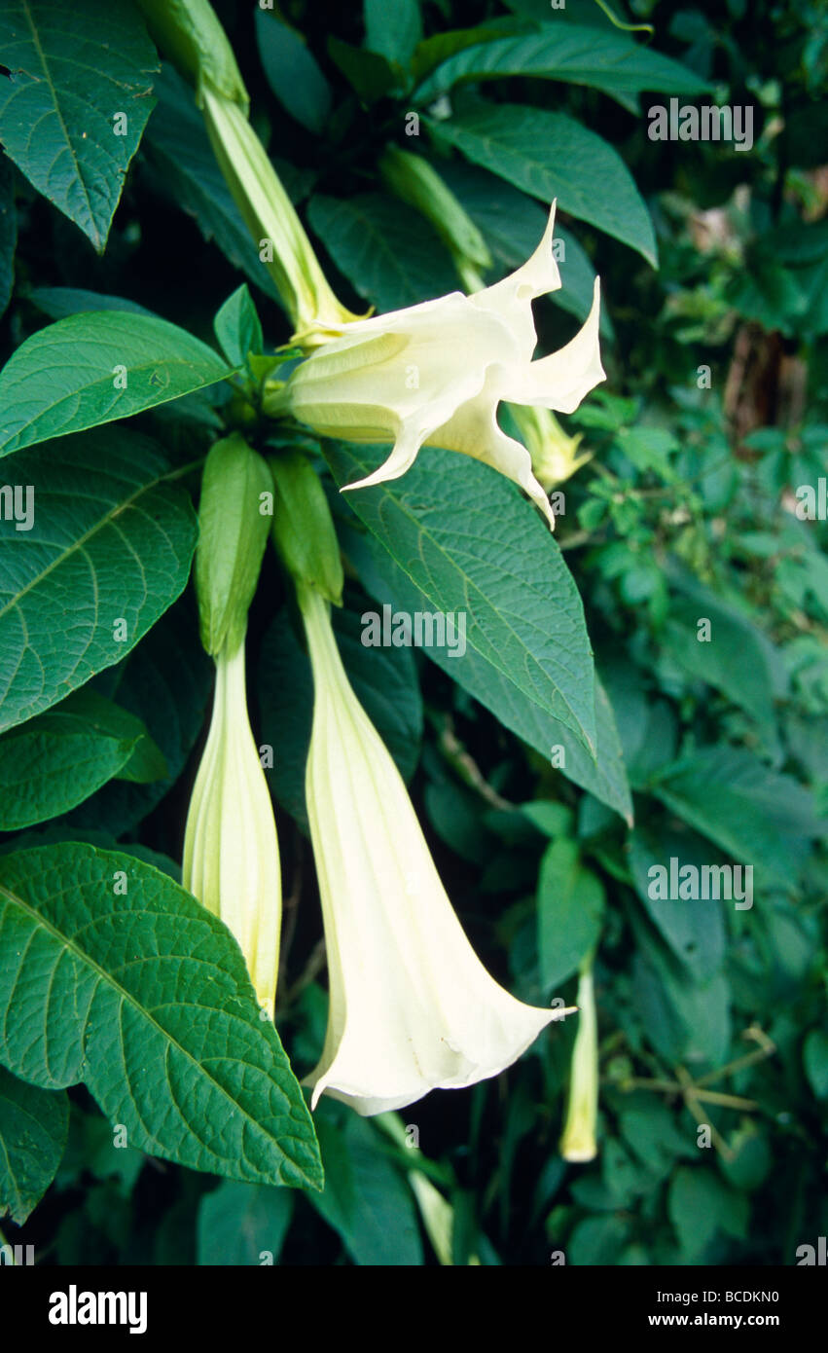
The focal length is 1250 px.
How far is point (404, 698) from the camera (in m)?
0.682
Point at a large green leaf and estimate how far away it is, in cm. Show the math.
Pixel: (478, 575)
Edge pixels: (342, 443), (594, 746)
Size in the image = √((594 − 342)² + (746 − 443)²) = 394 px
True size ≈ 16.4 cm
Depth = focal length × true size ÷ size in the image = 1250 × 16.4 ÷ 394 = 52.0 cm
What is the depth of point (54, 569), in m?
0.500
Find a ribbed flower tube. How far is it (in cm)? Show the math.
Pixel: (391, 920)
Edge pixels: (302, 587), (436, 1086)
Size in the image = √((436 − 302)² + (1086 − 587)²) = 517 px
True size ≈ 20.4 cm
Depth = focal length × true size ÷ size in the image = 1250 × 20.4 ÷ 517 = 49.3 cm
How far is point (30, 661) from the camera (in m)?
0.468
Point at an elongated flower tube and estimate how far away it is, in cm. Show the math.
Pixel: (232, 746)
Edge pixels: (228, 437), (269, 1013)
Size in the image = √((269 − 228)² + (1013 − 437)²) = 577 px
True size ≈ 23.9 cm
Depth = focal length × true size ÷ size in the image = 1250 × 23.9 ÷ 577 = 51.8 cm
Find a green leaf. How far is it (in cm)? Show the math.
Pixel: (502, 686)
Edge pixels: (340, 527), (632, 805)
Size in the image = √((632 − 340)² + (805 − 527)²) = 403 px
True size ≈ 18.5 cm
Depth = focal length × true size ÷ size in the image = 1250 × 18.5 ÷ 403 = 57.4 cm
